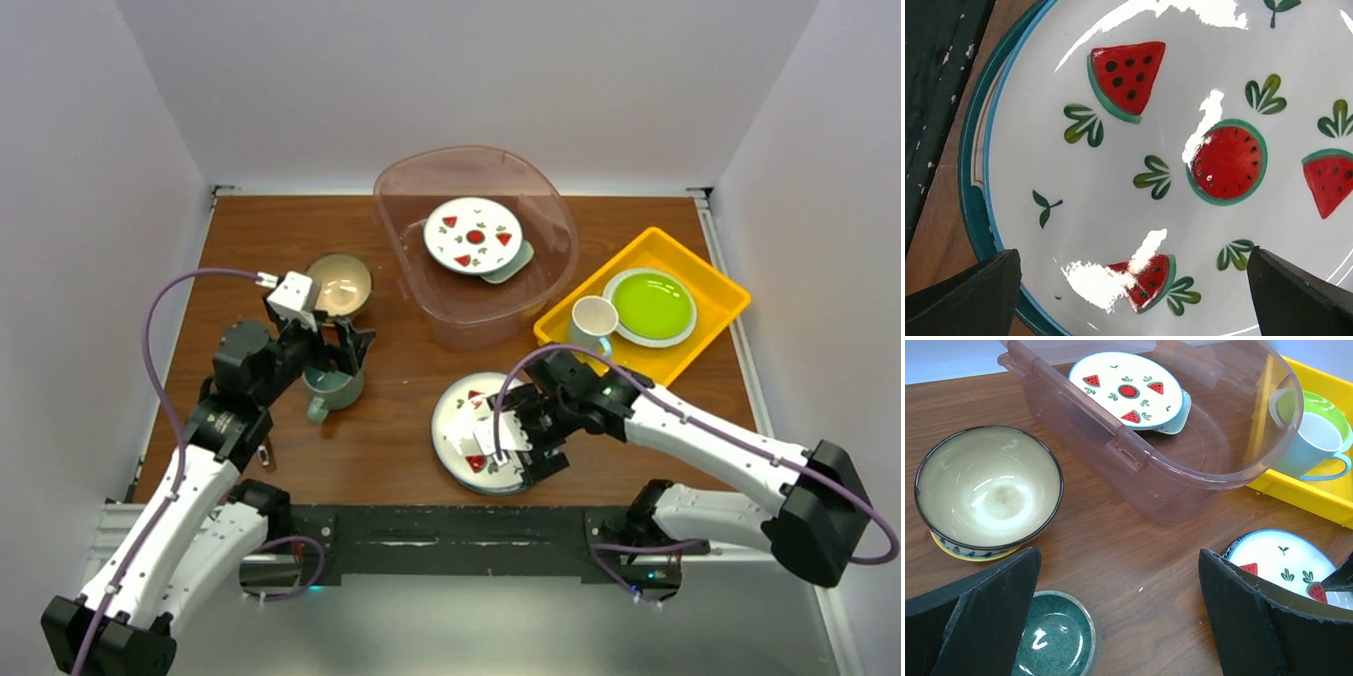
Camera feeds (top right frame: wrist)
Compared with the jaws, the watermelon plate at pixel (1209, 61) is off to the right.
The watermelon plate at pixel (1209, 61) lies ahead of the gripper tips, along the gripper axis, by 8.0 cm.
The lateral offset of the teal-edged plate at pixel (975, 193) from the gripper fingertips is 6.8 cm to the left.
